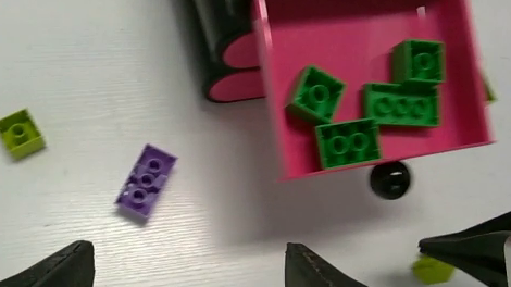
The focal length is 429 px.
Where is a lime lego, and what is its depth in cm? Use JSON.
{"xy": [21, 133], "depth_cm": 38.3}
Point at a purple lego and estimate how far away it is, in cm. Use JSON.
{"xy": [147, 181], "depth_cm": 39.0}
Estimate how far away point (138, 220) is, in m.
0.391
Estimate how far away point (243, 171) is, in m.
0.423
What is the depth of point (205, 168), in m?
0.417
